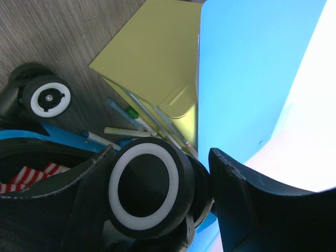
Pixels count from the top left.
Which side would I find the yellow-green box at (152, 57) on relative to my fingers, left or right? Left.
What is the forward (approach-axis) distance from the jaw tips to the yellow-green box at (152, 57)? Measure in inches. Roughly 5.8 inches.
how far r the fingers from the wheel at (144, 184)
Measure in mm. Roughly 45 millimetres.
